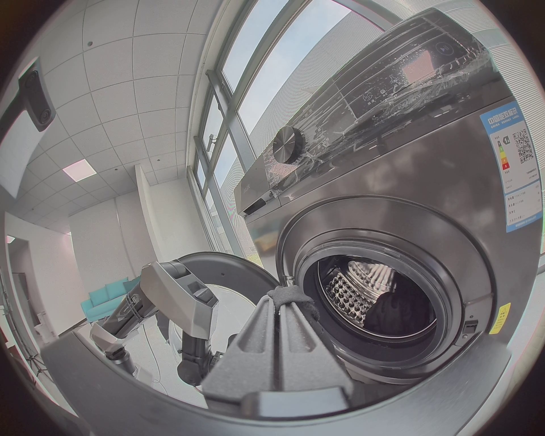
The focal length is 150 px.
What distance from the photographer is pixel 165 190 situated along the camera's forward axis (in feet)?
11.535

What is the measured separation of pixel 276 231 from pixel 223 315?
0.844 ft

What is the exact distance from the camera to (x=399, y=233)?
0.469 ft

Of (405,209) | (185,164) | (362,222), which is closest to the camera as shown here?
(405,209)

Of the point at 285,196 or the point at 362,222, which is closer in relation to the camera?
the point at 362,222

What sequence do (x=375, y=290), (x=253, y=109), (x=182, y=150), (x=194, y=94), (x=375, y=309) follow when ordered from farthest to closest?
(x=182, y=150) → (x=194, y=94) → (x=253, y=109) → (x=375, y=290) → (x=375, y=309)

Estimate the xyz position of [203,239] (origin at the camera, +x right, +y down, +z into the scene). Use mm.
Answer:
(-1883, 610, 3732)

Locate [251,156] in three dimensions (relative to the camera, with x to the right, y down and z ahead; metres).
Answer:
(-0.212, -0.610, 1.414)

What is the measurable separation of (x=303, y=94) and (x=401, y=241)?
1.110 meters

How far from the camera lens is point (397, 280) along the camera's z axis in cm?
37.5

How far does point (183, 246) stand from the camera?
3439mm

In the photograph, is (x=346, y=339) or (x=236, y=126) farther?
(x=236, y=126)

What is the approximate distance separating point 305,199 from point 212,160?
2.682m

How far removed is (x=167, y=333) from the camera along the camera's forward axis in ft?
1.073

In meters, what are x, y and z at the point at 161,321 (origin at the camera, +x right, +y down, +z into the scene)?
(-0.352, 0.329, 0.335)

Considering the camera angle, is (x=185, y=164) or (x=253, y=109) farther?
(x=185, y=164)

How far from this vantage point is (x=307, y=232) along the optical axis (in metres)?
0.269

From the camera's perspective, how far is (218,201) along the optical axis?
8.884 feet

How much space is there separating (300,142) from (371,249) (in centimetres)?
18.1

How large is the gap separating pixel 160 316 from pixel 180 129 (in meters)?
3.188

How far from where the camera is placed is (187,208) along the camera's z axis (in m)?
3.722

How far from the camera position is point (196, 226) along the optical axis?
3726mm

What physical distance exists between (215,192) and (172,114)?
163.3cm
